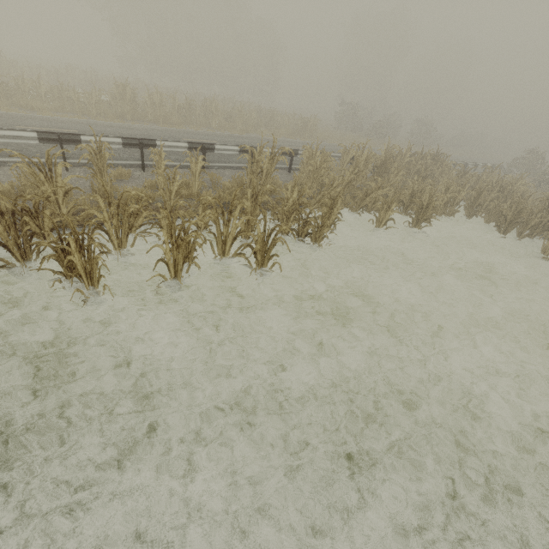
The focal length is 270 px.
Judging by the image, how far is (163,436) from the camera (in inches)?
131

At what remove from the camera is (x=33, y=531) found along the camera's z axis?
2.50 m

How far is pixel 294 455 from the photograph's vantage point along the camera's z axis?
11.2ft

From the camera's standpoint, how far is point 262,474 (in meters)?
3.19

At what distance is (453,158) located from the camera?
30266mm

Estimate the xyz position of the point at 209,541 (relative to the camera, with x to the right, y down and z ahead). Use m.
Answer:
(-0.62, 2.58, 2.65)

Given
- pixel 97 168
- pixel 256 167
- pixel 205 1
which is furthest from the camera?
pixel 205 1

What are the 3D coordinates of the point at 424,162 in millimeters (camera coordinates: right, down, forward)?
(7370, -5512, 13516)

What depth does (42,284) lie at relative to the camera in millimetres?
5070

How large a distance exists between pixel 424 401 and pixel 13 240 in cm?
710

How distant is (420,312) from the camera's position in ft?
21.2

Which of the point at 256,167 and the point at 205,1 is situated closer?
the point at 256,167

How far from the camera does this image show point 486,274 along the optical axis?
8.71 metres

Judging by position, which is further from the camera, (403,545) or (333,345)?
(333,345)

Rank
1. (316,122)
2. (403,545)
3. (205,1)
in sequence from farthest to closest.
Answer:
(205,1), (316,122), (403,545)

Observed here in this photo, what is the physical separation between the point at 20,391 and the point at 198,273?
347 cm

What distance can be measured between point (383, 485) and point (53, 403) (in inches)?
165

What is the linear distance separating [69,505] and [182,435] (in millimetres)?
1145

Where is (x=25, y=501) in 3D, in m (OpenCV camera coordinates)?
(-2.41, 2.19, 2.65)

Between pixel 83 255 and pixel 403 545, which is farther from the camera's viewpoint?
pixel 83 255

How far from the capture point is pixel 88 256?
4.08m
